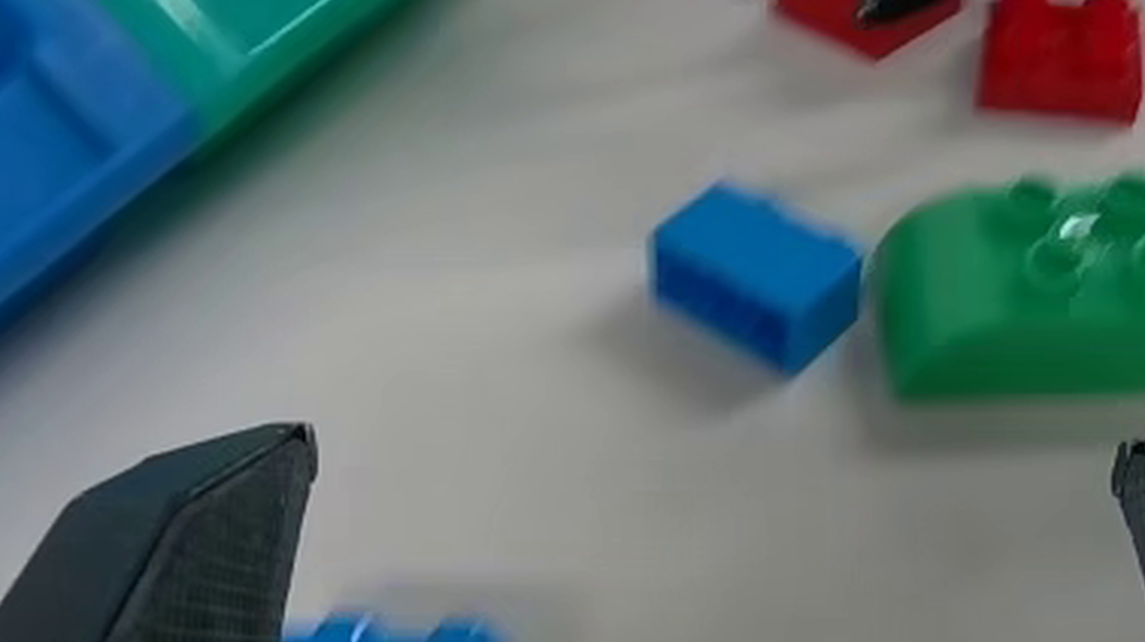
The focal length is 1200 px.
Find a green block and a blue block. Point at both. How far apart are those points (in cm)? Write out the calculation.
Green block: at (1028, 286), depth ≈ 18.2 cm
Blue block: at (770, 280), depth ≈ 19.5 cm
Offset in the image plane ≈ 3.8 cm
Depth offset = 19.5 - 18.2 = 1.3 cm
Straight-line distance = √(offset in the image plane² + depth offset²) = √(3.8² + 1.3²) = 4.0 cm
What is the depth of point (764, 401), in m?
0.194
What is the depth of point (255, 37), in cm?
23.1
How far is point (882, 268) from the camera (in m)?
0.204
